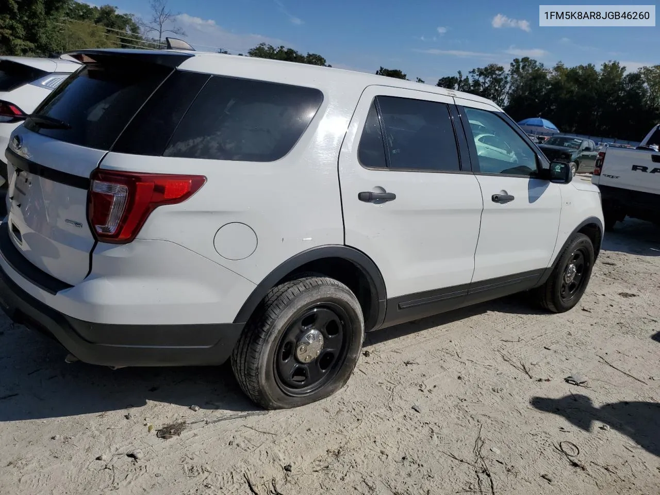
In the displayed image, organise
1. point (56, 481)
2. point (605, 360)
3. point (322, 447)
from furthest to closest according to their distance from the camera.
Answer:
point (605, 360), point (322, 447), point (56, 481)

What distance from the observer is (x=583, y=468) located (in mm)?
2842

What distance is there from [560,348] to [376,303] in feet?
6.27

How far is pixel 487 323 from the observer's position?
4719 millimetres

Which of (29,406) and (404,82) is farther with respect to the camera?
(404,82)

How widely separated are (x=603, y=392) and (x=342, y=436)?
1953 millimetres

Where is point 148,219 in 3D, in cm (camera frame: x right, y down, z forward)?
(-79, -12, 237)

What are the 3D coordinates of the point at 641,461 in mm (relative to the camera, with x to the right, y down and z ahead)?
(1701, 1169, 2967)

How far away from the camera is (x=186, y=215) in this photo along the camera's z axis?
243 cm

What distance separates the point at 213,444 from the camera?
2.71 meters

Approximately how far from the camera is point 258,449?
8.88ft

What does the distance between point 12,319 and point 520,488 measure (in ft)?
8.76

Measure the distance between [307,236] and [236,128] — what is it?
64 cm

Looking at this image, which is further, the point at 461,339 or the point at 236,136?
the point at 461,339

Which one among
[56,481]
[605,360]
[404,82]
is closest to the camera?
[56,481]

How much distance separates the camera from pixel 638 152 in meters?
8.63

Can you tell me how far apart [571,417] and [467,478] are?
1030 millimetres

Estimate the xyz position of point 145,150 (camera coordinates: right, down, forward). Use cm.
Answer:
(-82, -43, 242)

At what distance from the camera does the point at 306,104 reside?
9.51 feet

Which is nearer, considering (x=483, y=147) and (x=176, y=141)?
(x=176, y=141)

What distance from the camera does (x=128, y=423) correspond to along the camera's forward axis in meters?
2.82

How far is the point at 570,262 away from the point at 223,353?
11.8 feet

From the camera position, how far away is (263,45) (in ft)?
96.0
